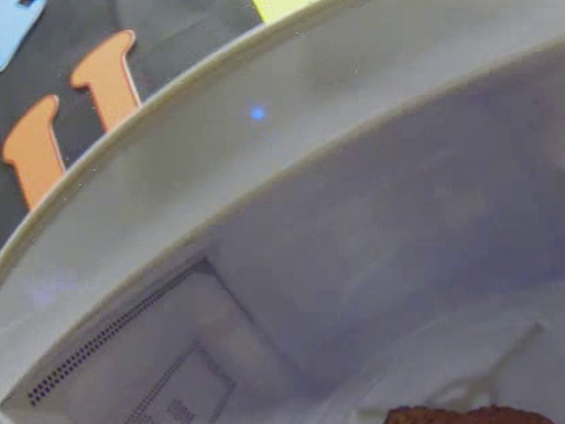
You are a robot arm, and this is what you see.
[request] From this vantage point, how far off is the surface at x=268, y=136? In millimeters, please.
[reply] 84
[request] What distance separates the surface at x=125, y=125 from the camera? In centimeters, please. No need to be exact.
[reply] 9
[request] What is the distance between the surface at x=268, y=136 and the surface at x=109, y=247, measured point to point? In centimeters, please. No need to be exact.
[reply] 5
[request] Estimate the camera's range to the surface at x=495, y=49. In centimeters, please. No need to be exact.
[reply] 7
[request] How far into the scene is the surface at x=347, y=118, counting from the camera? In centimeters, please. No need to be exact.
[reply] 8
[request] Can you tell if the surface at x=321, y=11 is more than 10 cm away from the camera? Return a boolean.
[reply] false
